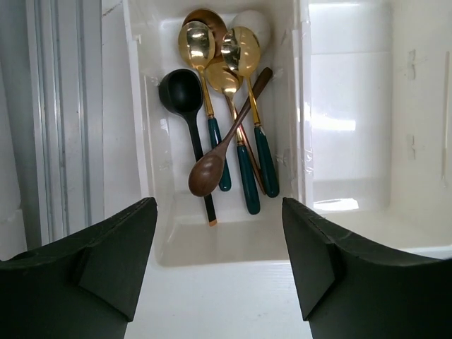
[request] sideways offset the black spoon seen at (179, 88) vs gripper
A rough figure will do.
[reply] 4 centimeters left
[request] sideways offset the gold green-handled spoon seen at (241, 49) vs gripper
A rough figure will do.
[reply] 2 centimeters right
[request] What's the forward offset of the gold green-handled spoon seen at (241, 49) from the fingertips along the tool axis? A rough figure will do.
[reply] approx. 18 centimeters
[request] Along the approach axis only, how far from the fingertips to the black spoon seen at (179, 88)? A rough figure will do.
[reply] approx. 17 centimeters
